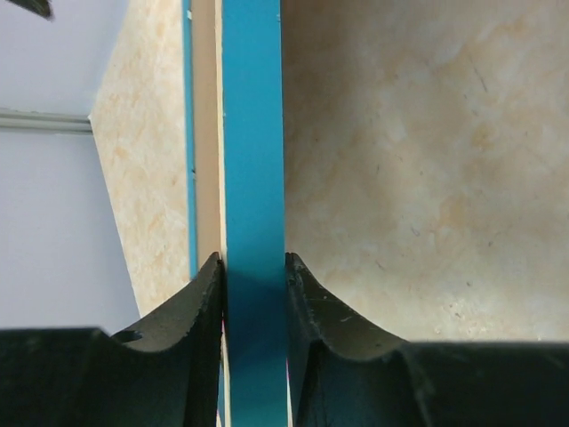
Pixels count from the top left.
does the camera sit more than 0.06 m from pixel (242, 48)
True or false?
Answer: True
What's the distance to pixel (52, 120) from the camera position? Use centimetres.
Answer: Somewhere near 76.1 cm.
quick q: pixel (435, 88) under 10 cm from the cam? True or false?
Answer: False
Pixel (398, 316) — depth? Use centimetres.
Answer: Roughly 28.3 cm from the viewpoint.
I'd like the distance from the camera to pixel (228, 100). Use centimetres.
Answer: It's about 12.5 cm away.
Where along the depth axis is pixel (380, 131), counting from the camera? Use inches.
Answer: Approximately 11.1 in.
